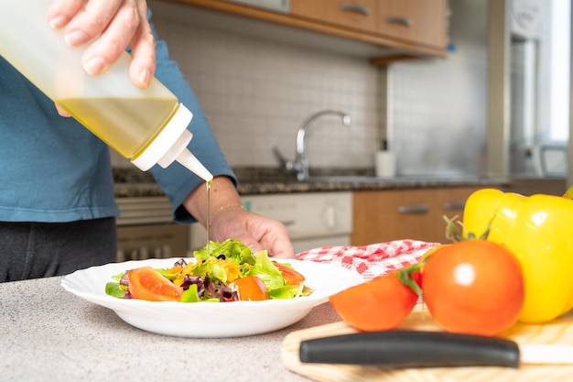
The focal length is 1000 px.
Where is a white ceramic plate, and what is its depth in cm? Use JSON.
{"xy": [210, 311], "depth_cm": 70.5}
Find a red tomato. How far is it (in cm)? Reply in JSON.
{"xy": [473, 288], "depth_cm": 66.4}
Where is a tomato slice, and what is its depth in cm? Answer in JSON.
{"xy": [376, 302], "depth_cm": 67.6}
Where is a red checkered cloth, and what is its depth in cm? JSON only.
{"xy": [370, 256], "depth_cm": 101.8}
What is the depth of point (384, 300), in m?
0.676
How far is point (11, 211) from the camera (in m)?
1.097
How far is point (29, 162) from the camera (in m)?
1.120
